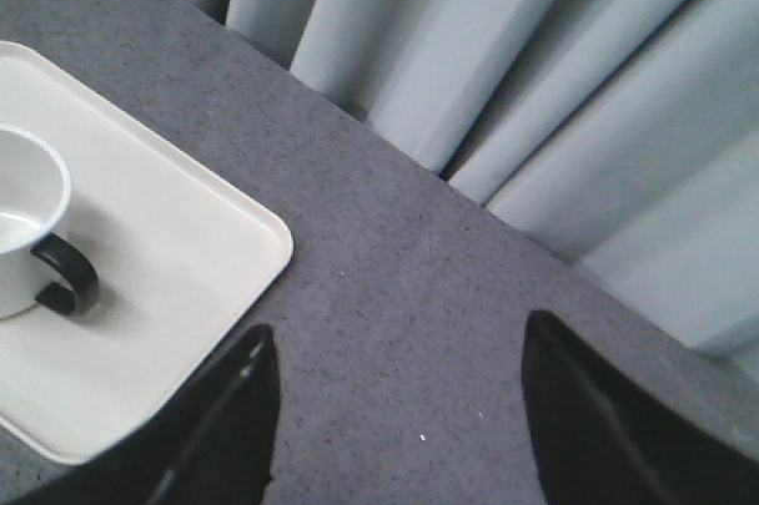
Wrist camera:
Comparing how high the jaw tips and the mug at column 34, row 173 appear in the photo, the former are lower.
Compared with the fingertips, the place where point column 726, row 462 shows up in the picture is lower.
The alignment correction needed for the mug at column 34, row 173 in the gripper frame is 234 millimeters left and 54 millimeters down.
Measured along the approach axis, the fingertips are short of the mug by 274 millimeters.
